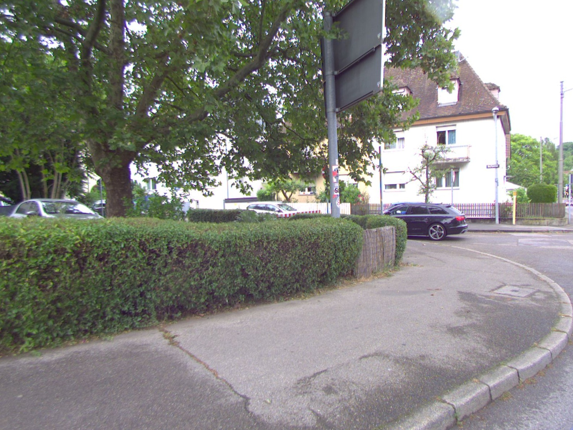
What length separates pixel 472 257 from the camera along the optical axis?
927 cm

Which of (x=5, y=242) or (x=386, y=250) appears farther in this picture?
(x=386, y=250)

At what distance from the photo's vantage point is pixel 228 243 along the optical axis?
4.45 metres

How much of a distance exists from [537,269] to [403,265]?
283cm

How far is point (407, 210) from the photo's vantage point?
51.1 feet

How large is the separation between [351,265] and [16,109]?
27.1ft

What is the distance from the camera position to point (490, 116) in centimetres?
2399

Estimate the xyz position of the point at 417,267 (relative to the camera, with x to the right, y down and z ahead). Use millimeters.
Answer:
(2812, 1077, 8057)

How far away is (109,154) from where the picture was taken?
915 cm

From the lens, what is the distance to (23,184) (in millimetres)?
20514

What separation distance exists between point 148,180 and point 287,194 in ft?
65.6

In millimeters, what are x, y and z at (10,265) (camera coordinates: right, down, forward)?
(-2272, 400, 3261)

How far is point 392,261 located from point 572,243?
384 inches

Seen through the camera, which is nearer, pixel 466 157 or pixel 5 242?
pixel 5 242

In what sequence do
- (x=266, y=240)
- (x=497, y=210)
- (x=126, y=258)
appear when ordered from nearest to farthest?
(x=126, y=258) < (x=266, y=240) < (x=497, y=210)

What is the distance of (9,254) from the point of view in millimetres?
3399

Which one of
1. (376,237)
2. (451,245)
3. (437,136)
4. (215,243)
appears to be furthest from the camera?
(437,136)

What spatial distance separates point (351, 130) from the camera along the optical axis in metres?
9.20

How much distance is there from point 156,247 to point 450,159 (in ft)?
79.3

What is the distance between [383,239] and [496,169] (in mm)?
20322

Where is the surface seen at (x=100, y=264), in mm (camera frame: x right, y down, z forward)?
(-1730, 445, 3652)

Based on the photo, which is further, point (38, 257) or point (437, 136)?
point (437, 136)

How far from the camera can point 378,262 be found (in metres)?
7.20
